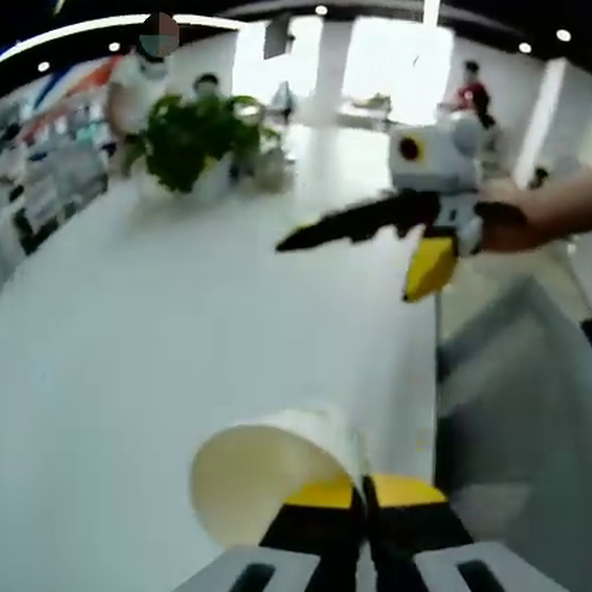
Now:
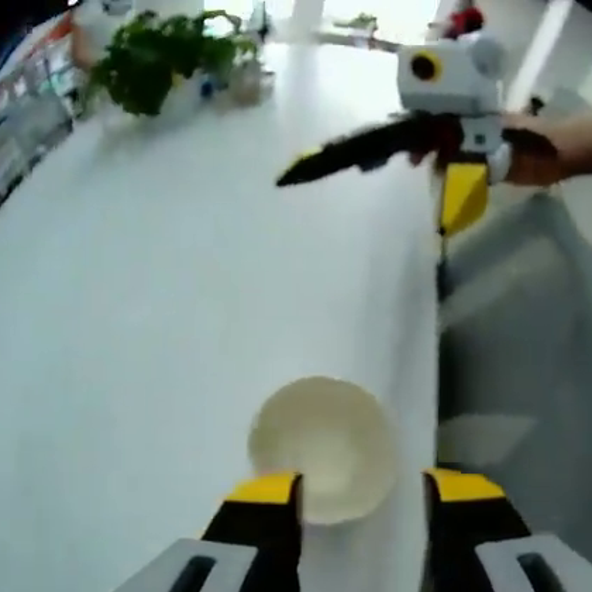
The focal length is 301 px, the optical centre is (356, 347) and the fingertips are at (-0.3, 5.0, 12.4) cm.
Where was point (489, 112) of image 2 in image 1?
[465, 189]
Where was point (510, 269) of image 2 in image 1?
[501, 347]
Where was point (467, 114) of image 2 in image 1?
[446, 192]
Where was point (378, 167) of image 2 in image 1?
[367, 239]
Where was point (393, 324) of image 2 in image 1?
[394, 396]
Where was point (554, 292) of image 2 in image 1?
[539, 364]
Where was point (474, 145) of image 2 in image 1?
[447, 221]
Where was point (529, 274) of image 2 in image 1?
[517, 349]
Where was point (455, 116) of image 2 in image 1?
[436, 193]
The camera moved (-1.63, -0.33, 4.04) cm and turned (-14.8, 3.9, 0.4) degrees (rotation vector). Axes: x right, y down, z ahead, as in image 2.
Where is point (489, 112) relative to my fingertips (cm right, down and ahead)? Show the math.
Same point in image 1: (465, 189)
Lens distortion: too large to triangulate
Estimated depth ≈ 15.9 cm
Right of the camera ≈ 10.1 cm
Down from the camera ≈ -17.9 cm
Offset = (right, down, depth) - fingertips = (10.1, -17.9, 15.9) - (-0.3, 5.0, 12.4) = (10.4, -22.9, 3.5) cm
Between the fingers? no
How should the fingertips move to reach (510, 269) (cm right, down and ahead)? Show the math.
Same point in image 1: (501, 347)
Lens distortion: too large to triangulate
Estimated depth ≈ 28.0 cm
Right of the camera ≈ 16.3 cm
Down from the camera ≈ -8.1 cm
Offset = (right, down, depth) - fingertips = (16.3, -8.1, 28.0) - (-0.3, 5.0, 12.4) = (16.6, -13.1, 15.6) cm
Between the fingers? no
